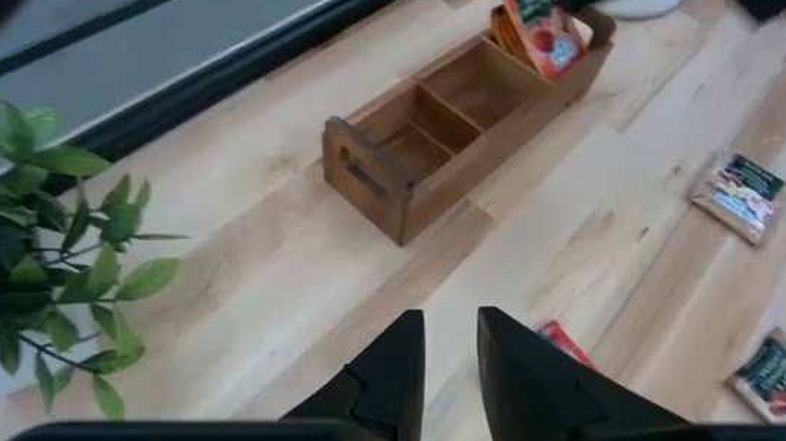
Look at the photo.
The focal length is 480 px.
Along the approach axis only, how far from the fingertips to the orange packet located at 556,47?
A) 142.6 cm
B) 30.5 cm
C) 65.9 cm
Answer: B) 30.5 cm
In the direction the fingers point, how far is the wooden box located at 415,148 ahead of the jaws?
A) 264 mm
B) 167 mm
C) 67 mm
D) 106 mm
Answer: A) 264 mm
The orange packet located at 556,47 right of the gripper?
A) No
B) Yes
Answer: B) Yes
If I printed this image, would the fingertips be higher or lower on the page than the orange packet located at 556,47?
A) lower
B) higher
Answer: A) lower
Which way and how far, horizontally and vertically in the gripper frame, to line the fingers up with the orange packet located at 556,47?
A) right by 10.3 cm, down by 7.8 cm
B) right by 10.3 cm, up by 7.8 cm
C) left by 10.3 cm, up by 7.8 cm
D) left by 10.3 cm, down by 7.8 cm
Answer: B) right by 10.3 cm, up by 7.8 cm
